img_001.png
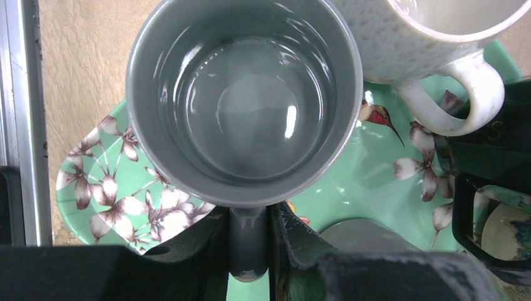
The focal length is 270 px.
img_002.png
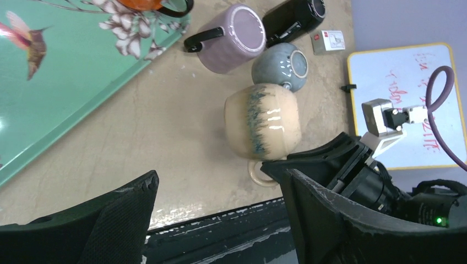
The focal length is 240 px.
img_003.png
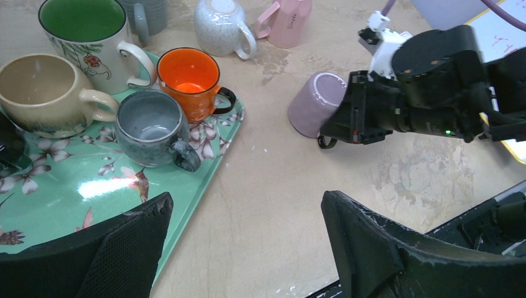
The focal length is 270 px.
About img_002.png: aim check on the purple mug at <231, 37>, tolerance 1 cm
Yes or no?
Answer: No
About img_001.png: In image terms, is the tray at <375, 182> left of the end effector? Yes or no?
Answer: No
